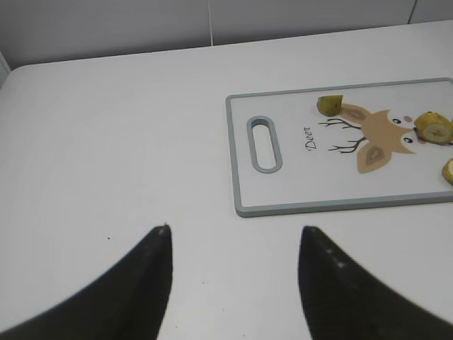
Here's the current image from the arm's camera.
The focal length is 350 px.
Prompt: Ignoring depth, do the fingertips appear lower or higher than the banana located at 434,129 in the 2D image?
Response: In the 2D image, the fingertips appear lower than the banana located at 434,129.

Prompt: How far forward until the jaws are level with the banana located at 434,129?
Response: That'd be 13.4 in.

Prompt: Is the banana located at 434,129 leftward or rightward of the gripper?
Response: Right for the banana located at 434,129.

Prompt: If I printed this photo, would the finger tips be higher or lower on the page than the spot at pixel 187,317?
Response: The finger tips are higher in the photo.

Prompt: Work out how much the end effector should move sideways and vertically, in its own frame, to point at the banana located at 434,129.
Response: You'd move 10.4 in to the right and 1.9 in down.

